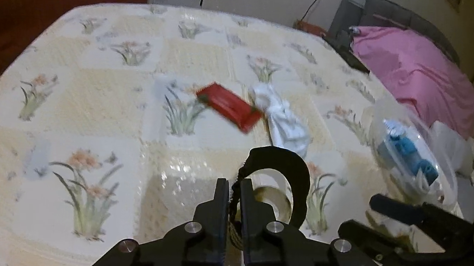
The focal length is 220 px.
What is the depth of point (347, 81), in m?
0.397
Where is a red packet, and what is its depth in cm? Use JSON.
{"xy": [244, 114], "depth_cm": 23.0}
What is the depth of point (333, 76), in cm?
38.9
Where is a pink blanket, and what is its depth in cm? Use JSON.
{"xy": [389, 49], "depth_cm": 107.4}
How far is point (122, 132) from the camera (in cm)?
18.1
